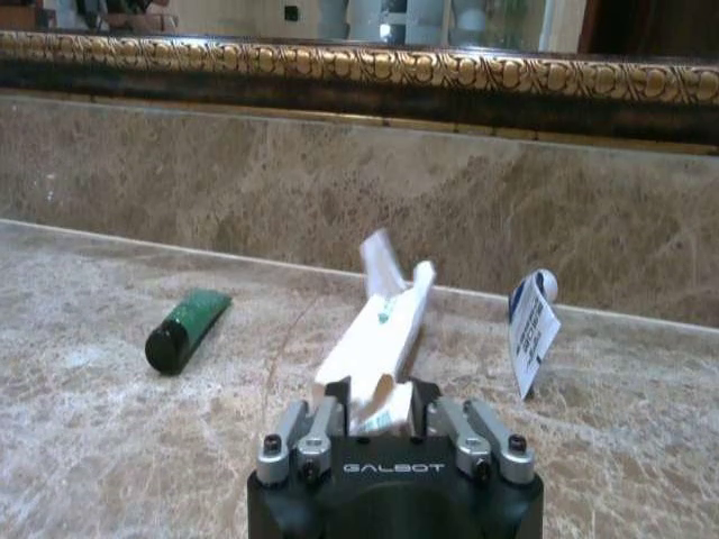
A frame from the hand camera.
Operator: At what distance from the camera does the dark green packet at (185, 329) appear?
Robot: 267 millimetres
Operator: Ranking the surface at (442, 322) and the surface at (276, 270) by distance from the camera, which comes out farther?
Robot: the surface at (276, 270)
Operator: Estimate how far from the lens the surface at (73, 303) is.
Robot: 327 millimetres
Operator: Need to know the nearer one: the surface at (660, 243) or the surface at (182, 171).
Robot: the surface at (660, 243)
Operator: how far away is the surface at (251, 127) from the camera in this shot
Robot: 396 millimetres
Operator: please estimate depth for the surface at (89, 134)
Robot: 435 millimetres
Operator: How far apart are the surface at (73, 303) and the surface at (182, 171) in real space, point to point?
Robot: 155 millimetres
